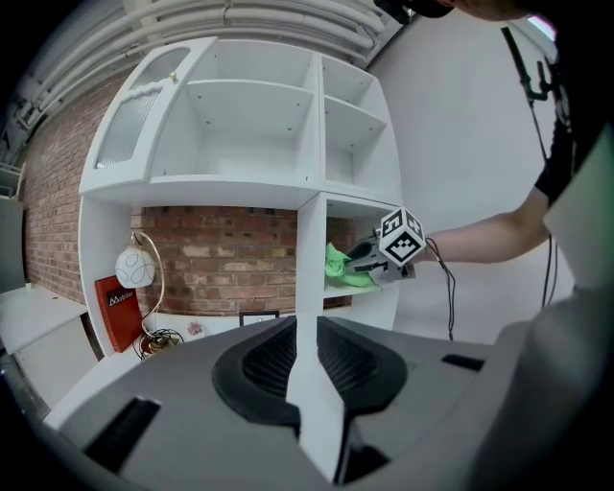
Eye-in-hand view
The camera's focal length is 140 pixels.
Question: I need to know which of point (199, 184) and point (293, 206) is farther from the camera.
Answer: point (293, 206)

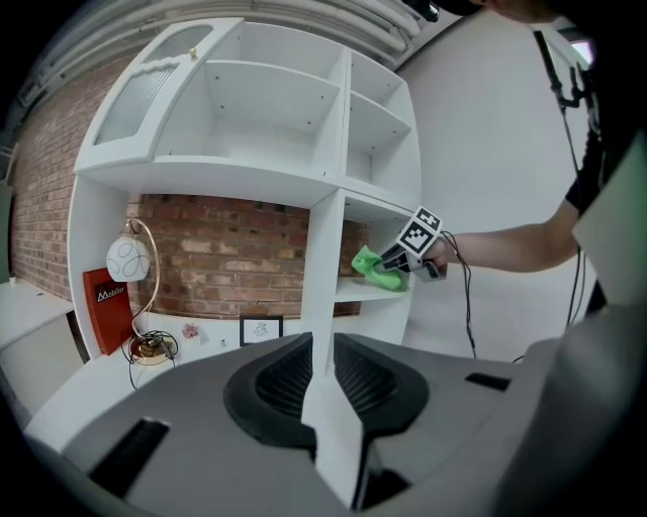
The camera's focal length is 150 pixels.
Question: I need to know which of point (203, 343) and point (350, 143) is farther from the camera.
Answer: point (350, 143)

